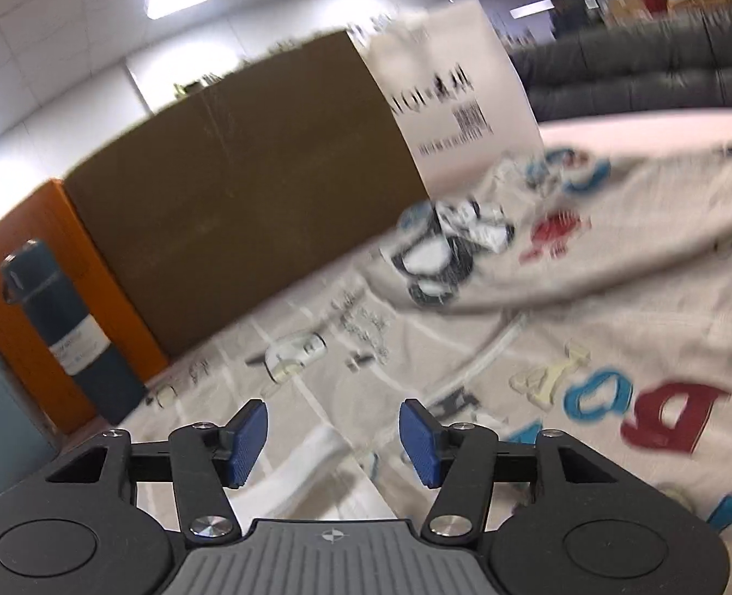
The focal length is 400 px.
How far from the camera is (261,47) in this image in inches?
138.83

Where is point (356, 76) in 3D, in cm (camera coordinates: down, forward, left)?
(-28.5, 46.7, 0.7)

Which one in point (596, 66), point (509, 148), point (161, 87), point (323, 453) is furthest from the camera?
point (161, 87)

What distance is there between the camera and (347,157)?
49.1 cm

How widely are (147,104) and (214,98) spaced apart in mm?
3606

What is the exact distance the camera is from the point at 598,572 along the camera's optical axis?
42 millimetres

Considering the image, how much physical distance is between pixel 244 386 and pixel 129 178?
0.299m

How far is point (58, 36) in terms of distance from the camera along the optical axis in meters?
1.792

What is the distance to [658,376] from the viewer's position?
0.144m

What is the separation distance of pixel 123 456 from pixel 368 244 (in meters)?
0.461

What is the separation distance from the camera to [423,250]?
37.2cm

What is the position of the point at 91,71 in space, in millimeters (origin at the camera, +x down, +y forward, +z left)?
(-2139, 2674, 2471)

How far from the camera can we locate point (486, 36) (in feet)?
1.560

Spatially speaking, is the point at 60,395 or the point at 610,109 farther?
the point at 610,109

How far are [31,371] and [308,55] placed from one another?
0.533 metres

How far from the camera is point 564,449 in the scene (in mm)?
78

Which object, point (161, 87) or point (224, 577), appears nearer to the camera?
point (224, 577)

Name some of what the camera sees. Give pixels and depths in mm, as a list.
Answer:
- brown cardboard sheet (235,221): 464 mm
- garment (311,466): 178 mm
- table cover (588,362): 178 mm
